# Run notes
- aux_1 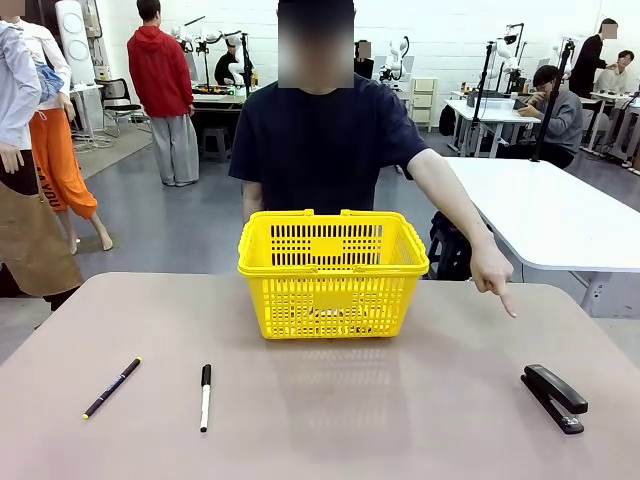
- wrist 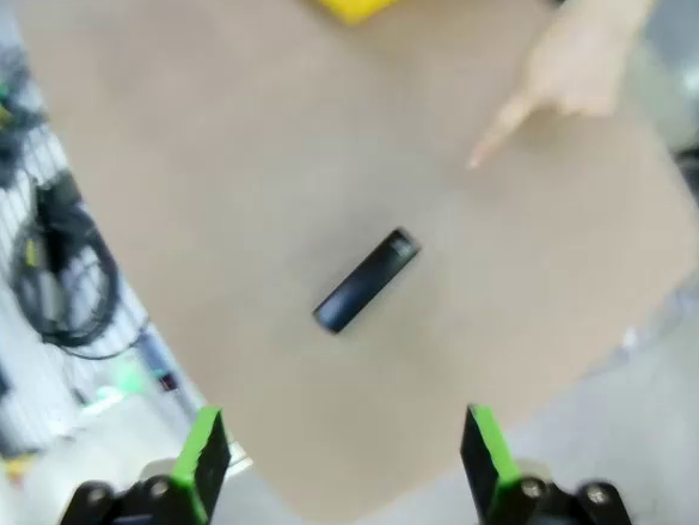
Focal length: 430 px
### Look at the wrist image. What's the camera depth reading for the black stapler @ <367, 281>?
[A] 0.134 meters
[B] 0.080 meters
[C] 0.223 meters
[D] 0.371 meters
[D] 0.371 meters

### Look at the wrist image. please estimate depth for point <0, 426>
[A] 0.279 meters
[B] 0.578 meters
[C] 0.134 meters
[B] 0.578 meters

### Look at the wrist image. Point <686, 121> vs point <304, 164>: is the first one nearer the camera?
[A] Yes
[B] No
[B] No

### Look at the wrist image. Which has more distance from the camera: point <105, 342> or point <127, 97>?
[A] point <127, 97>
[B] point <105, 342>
[B] point <105, 342>

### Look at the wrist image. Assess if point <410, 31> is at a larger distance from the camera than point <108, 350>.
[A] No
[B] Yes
[A] No

